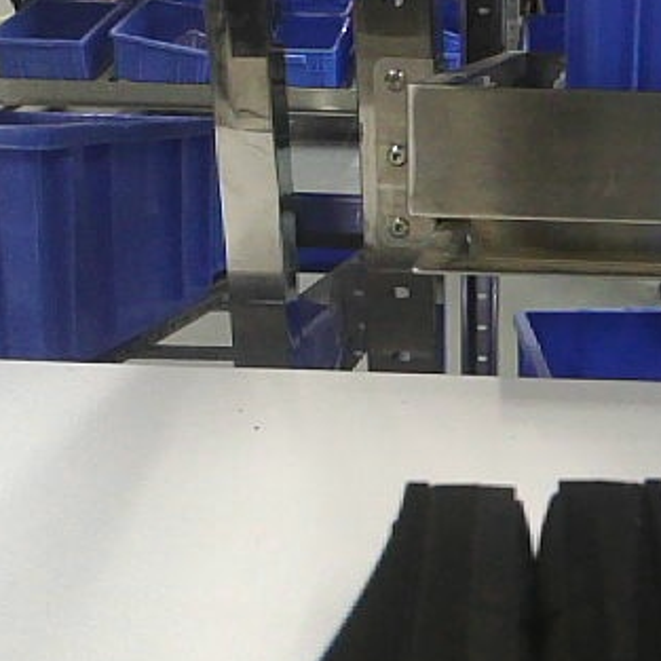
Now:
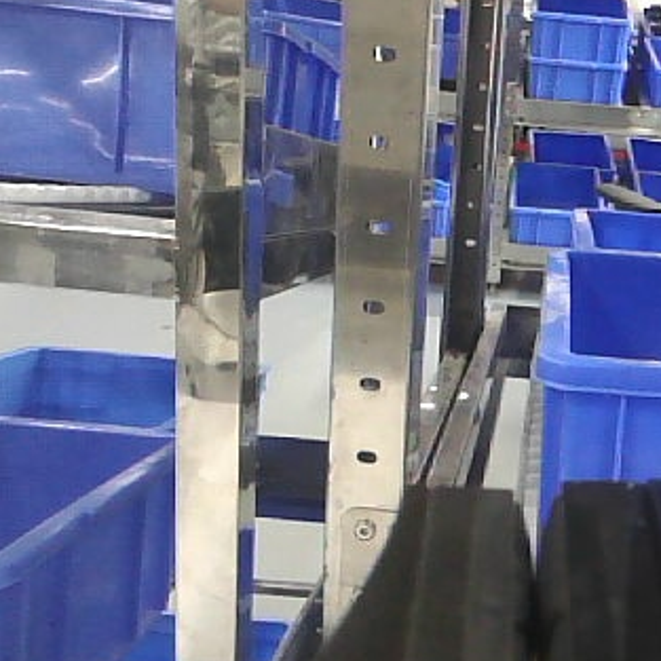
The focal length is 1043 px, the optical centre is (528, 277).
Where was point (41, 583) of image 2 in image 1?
[83, 174]
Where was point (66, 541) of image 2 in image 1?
[104, 139]
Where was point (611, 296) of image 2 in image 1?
out of view
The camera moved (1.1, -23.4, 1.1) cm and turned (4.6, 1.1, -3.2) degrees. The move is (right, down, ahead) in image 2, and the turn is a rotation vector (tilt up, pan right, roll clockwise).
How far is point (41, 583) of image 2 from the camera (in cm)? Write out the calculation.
In image 1: (83, 174)
Lens distortion: small
Without the rotation = (83, 174) rotated by (-4.6, -1.1, 3.2) degrees = (66, 232)
Parallax in y = 232 - 583 = -351 px
Pixels from centre = 232 - 277 = -45 px
Depth = (focal length × move down - pixels from centre × move ahead) / parallax = (1043 × (-23.4) - (-45) × 1.1) / (-351) = (-24406.2 - (-49.5)) / (-351) = -24356.7 / (-351) = 69.4 cm
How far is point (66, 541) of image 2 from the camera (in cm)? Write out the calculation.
In image 1: (104, 139)
Lens distortion: small
Without the rotation = (104, 139) rotated by (-4.6, -1.1, 3.2) degrees = (90, 199)
Parallax in y = 199 - 541 = -342 px
Pixels from centre = 199 - 277 = -78 px
Depth = (focal length × move down - pixels from centre × move ahead) / parallax = (1043 × (-23.4) - (-78) × 1.1) / (-342) = (-24406.2 - (-85.8)) / (-342) = -24320.4 / (-342) = 71.1 cm
